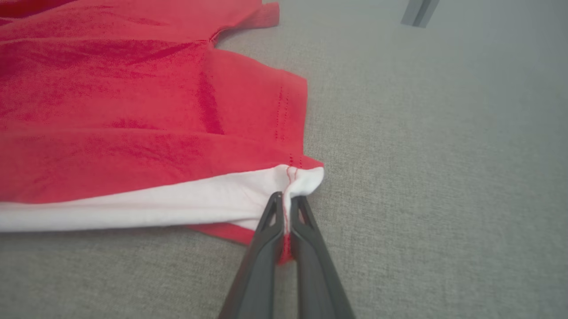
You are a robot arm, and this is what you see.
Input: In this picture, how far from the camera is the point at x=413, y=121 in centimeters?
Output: 15.9 cm
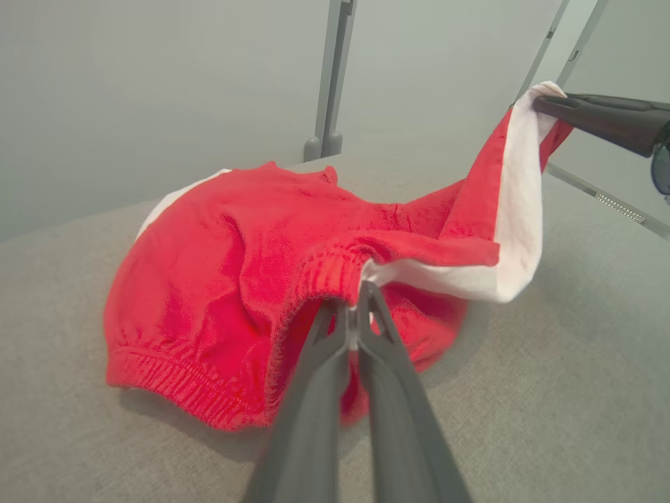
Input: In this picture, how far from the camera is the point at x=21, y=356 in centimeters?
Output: 18.2 cm
